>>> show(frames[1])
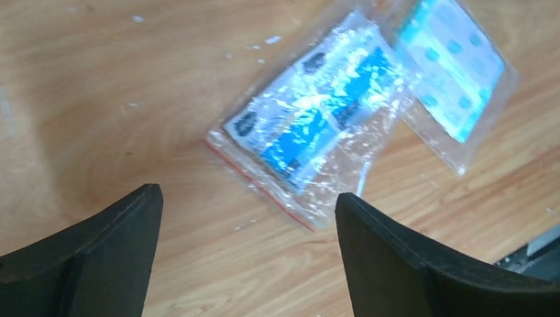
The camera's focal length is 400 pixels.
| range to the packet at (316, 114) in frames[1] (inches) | 8.6 |
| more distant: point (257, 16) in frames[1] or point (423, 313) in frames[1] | point (257, 16) in frames[1] |
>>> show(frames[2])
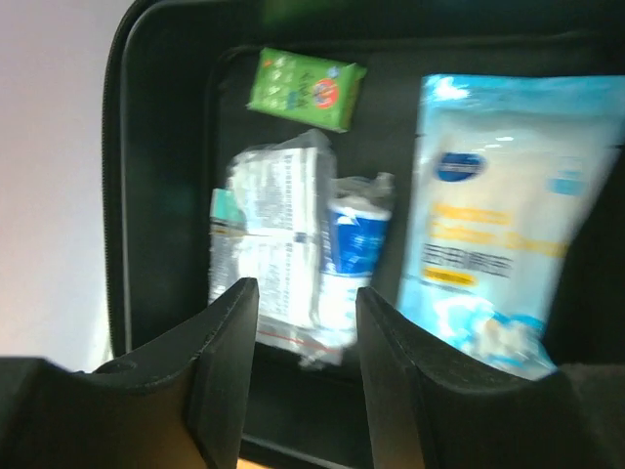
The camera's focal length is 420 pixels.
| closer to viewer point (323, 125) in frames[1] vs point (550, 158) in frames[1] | point (323, 125) in frames[1] |
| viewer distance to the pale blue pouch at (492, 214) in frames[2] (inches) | 8.3 |
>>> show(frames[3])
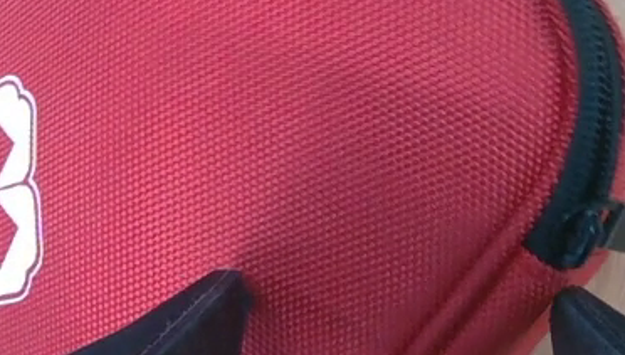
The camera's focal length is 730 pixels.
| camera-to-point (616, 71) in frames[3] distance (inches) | 4.9 |
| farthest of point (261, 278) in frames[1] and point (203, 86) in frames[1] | point (261, 278) in frames[1] |
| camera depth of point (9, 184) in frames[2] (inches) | 10.7 |
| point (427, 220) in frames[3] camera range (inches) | 5.3 |
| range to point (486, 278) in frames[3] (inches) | 5.1 |
